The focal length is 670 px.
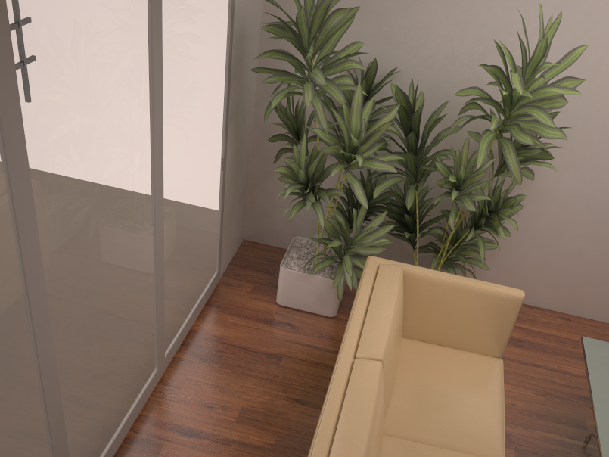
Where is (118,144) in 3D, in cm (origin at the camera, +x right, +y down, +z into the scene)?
(-73, -33, 263)

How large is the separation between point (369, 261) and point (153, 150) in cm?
132

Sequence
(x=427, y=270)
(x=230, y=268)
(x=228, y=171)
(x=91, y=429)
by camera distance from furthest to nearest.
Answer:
1. (x=230, y=268)
2. (x=228, y=171)
3. (x=427, y=270)
4. (x=91, y=429)

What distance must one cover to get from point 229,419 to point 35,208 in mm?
1879

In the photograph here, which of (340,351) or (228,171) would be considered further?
(228,171)

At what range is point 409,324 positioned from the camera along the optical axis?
372 cm

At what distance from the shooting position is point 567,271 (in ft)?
15.3

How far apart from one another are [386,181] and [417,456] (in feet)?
5.46

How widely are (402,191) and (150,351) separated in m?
2.10

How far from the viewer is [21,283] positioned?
2.13m

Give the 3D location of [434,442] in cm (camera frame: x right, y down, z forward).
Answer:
(62, 101, 310)

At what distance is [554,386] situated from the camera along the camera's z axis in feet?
13.6

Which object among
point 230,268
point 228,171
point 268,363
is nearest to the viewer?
point 268,363

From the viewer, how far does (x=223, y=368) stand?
3.91 m

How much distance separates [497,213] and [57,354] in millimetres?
2512

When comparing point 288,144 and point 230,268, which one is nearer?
point 288,144

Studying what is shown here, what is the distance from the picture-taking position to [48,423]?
249cm

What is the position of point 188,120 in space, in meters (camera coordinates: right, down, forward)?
(-0.58, -0.53, 3.37)

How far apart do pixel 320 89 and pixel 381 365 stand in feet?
5.54

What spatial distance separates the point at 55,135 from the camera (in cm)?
217

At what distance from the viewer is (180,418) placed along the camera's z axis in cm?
354

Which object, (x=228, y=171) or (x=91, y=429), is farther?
(x=228, y=171)

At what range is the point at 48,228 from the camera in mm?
2232
